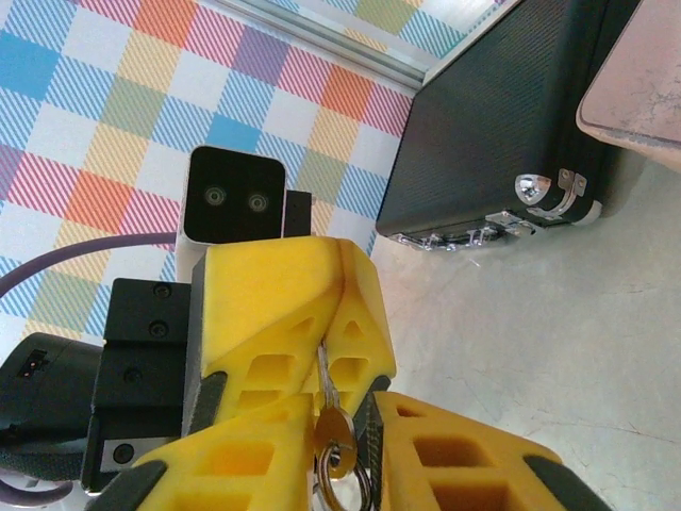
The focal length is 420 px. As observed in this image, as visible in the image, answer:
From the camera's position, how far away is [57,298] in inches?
27.66

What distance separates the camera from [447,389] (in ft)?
1.317

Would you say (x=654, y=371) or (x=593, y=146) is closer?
(x=654, y=371)

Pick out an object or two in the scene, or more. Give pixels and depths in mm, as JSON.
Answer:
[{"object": "small metal key", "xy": [336, 431], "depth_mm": 84}]

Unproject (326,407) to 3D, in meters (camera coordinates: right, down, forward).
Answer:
(-0.002, 0.031, 0.087)

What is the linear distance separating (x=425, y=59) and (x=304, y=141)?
0.876 ft

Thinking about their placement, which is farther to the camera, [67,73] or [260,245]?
[67,73]

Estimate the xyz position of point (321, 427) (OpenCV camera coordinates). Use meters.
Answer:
(-0.003, 0.035, 0.085)

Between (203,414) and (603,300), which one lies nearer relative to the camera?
(203,414)

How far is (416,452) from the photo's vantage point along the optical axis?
0.066 meters

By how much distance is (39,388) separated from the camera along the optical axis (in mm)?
184

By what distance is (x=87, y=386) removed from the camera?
0.192 meters

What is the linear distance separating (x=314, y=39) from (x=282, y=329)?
800 millimetres

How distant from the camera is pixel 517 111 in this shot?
308 millimetres

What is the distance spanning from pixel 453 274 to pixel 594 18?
0.834 ft

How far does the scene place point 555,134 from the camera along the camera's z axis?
0.270 metres

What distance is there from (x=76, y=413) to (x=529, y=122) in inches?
12.45

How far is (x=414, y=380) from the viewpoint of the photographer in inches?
18.35
